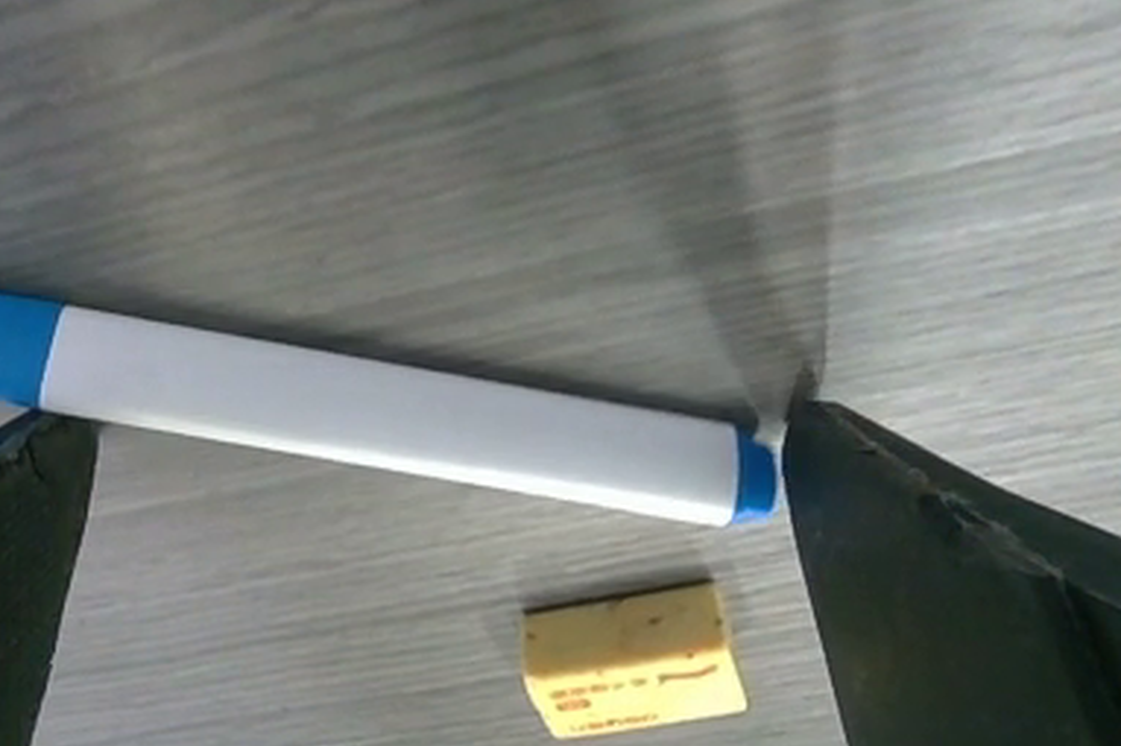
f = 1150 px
Input: Of the smooth blue-capped white marker and the tiny yellow block, which sits deeper in the scene? Answer in JSON.
Output: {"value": "tiny yellow block"}
Input: Planning a pinch grasp: is the tiny yellow block narrower than the 0.7 inches finger gap? Answer in JSON.
Output: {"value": false}
Input: Can you estimate how far the smooth blue-capped white marker at (358, 408) is from the tiny yellow block at (636, 656)? I need it in inches. Answer in JSON.
Output: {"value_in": 2.6}
